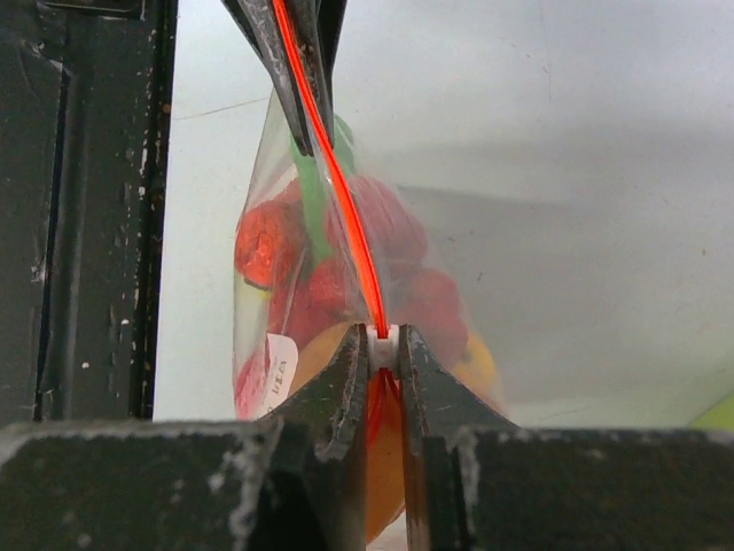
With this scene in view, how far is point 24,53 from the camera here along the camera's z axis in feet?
1.19

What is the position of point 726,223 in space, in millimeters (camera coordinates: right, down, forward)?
(325, -47, 429)

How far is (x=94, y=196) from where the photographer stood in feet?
1.19

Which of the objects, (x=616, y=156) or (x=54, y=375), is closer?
(x=54, y=375)

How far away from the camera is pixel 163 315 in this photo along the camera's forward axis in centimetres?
36.2

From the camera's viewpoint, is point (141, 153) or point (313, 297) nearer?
point (313, 297)

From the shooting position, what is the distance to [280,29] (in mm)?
141

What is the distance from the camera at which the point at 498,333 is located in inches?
15.39

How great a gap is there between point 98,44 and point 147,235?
149 mm

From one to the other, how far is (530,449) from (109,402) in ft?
1.23

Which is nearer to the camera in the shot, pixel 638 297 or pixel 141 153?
pixel 141 153

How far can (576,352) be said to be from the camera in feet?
1.30

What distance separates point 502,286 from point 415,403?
0.33m

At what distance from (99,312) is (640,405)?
427 millimetres

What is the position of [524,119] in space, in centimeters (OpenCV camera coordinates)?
(13.5, -13.2, 41.4)

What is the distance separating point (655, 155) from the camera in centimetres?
42.7

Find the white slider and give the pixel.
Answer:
(382, 348)

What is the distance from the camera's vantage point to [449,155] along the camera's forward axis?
0.40 meters
